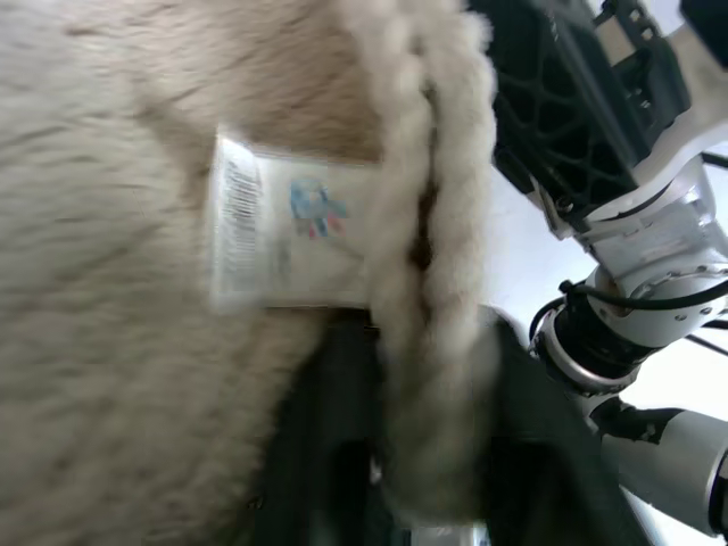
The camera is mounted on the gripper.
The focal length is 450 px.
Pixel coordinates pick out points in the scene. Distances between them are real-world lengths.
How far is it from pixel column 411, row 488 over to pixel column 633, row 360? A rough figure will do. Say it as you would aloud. twenty-five centimetres
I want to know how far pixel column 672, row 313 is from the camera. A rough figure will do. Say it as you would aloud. twenty-two centimetres
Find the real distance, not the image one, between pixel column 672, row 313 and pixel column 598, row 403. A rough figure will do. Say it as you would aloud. eleven centimetres
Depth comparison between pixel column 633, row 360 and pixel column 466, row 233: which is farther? pixel column 633, row 360
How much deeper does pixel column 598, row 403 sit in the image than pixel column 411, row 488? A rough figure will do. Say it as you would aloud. twenty-three centimetres
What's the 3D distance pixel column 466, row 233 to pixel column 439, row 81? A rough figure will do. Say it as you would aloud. three centimetres
